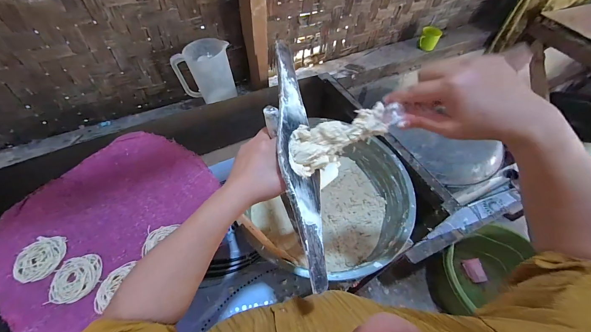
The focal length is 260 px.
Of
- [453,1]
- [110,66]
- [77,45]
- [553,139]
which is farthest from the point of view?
[453,1]

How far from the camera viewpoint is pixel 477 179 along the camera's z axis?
2.687ft

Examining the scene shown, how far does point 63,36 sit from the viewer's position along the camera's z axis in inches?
22.84

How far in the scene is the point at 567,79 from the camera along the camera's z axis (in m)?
1.99

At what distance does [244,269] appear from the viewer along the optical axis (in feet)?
2.15

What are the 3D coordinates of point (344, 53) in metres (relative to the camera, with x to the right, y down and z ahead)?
(0.201, -0.464, 1.084)

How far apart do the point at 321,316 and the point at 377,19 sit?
1.06m

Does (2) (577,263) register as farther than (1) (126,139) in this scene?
No

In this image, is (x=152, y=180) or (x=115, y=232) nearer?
(x=115, y=232)

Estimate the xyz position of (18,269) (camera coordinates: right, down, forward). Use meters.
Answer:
(-0.447, 0.167, 0.430)

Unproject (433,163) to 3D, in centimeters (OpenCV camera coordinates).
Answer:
(43.1, -0.9, 82.2)

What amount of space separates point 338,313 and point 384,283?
1.17 meters

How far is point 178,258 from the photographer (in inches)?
11.47

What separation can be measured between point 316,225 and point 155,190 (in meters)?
0.40

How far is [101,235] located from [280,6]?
29.18 inches

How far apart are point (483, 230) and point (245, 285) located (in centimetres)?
123.5

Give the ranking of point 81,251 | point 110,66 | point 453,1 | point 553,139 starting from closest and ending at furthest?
1. point 553,139
2. point 81,251
3. point 110,66
4. point 453,1

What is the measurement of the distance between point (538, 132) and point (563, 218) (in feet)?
0.32

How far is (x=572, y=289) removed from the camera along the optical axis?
23.9 centimetres

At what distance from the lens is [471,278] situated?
1.31 meters

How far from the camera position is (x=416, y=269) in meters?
1.36

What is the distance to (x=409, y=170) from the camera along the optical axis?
63.5cm
